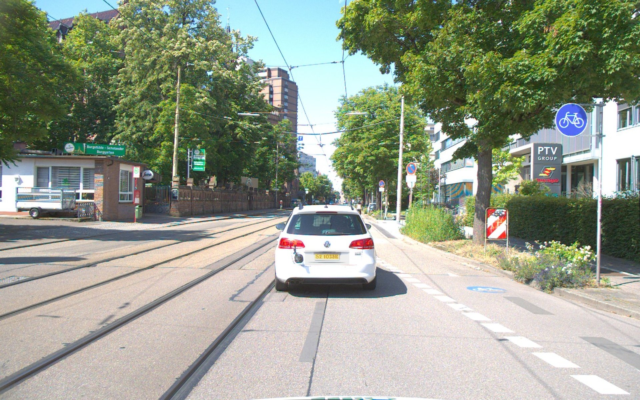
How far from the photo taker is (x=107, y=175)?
30402mm

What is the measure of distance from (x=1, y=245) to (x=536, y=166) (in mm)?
33201

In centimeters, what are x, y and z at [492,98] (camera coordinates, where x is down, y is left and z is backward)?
(-194, -348, -1118)

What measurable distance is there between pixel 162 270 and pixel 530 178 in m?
29.3

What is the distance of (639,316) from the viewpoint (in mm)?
7683

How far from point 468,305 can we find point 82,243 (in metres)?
14.6

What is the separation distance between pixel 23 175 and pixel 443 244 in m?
24.2

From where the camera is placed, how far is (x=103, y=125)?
62558 mm

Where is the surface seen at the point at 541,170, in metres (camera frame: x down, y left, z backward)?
(-1.75, -15.28, -38.10)

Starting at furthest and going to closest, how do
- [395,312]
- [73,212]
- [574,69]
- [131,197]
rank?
[131,197]
[73,212]
[574,69]
[395,312]

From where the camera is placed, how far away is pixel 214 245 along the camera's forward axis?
60.1 ft

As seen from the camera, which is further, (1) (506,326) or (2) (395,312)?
(2) (395,312)

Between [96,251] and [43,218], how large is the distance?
660 inches

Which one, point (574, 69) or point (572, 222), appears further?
point (572, 222)

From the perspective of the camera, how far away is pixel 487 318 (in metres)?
7.29

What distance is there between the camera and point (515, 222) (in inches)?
941

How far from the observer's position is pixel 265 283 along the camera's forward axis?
10.3 m

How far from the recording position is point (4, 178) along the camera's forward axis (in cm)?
3023

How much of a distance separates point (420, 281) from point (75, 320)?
6.38 m

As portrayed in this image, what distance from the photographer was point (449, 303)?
27.1 feet

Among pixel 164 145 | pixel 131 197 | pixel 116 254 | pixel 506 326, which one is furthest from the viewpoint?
pixel 164 145

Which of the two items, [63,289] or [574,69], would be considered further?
[574,69]

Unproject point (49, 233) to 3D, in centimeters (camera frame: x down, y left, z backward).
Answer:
(142, 1117, -2183)
